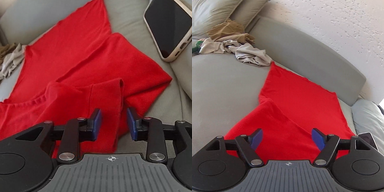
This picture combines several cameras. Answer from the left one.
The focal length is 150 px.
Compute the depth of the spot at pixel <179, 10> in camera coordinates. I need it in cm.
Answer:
approximately 16.9 cm
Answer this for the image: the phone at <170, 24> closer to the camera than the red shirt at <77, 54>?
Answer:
yes
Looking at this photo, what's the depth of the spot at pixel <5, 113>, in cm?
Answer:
approximately 33.7 cm
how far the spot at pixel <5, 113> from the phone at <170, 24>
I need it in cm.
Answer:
approximately 40.2 cm
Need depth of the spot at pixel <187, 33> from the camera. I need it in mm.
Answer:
approximately 153 mm
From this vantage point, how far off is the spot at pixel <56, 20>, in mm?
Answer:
approximately 625 mm
